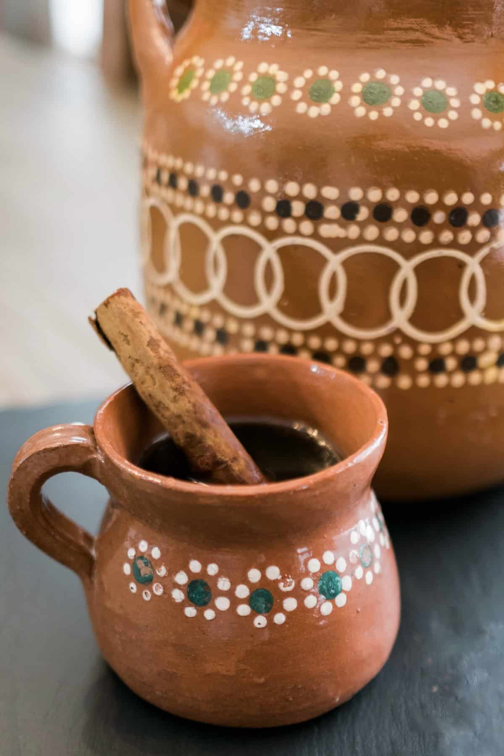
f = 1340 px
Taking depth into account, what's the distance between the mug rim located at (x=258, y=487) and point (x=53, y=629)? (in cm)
Close to 11.1 centimetres.
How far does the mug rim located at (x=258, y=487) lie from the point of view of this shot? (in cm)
About 35.4 centimetres from the camera.
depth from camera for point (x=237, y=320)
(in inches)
I'd estimate 17.8 inches.
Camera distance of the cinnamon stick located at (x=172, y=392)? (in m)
0.400 metres, roughly.
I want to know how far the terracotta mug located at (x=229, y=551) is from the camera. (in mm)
Roughly 366 millimetres from the viewpoint.
